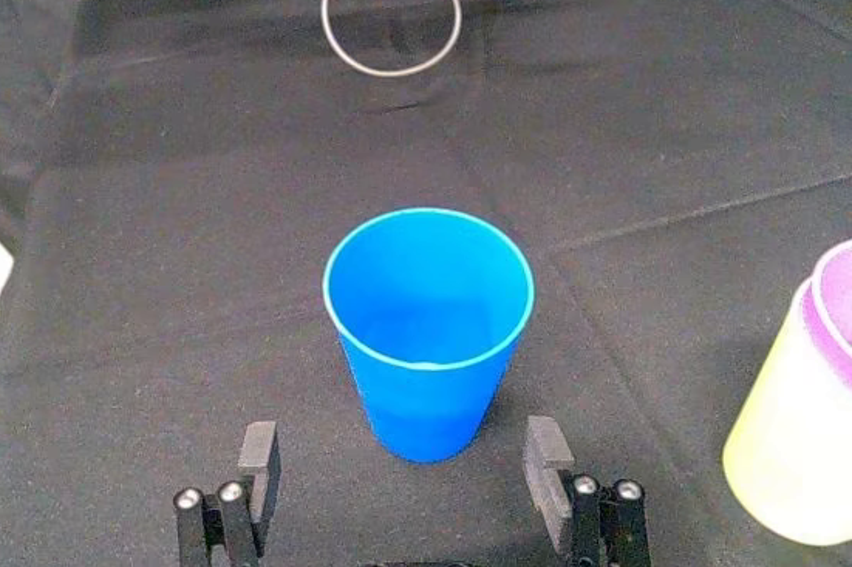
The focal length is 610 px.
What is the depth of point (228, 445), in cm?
23.8
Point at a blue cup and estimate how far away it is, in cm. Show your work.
Pixel: (427, 286)
Edges: (400, 212), (478, 425)
Apparent span = sqrt((478 - 400)^2 + (425 - 212)^2) = 227 px
Physical span ≈ 7.9 cm
Distance from the camera = focal length * physical span / apparent span = 610 * 7.9 / 227 = 21.2 cm
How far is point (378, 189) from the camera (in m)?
0.339
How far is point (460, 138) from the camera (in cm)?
36.7
